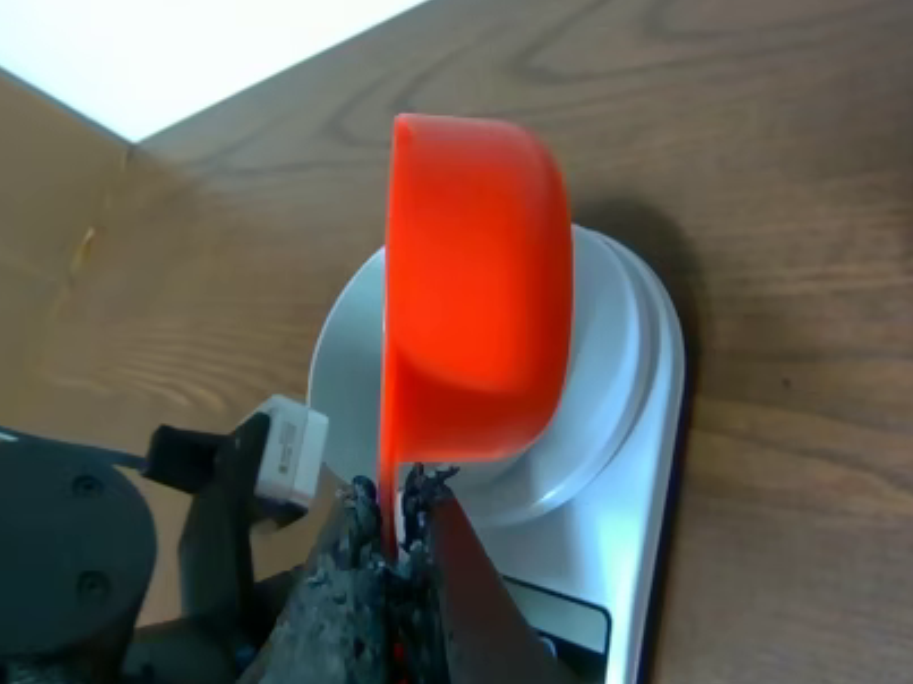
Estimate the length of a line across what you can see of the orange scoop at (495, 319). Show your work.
True span ≈ 2.4 cm
Edges: (385, 315), (571, 322)
Apparent span = √((571 − 385)² + (322 − 315)²) = 186 px
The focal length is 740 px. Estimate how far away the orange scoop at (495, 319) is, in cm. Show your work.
Depth = focal length × true span / apparent span = 740 × 2.4 / 186 = 9.5 cm
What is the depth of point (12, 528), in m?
0.155
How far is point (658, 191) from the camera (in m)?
0.348
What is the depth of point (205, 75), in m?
0.807
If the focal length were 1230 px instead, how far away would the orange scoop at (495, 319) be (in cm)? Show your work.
Depth = focal length × true span / apparent span = 1230 × 2.4 / 186 = 15.9 cm
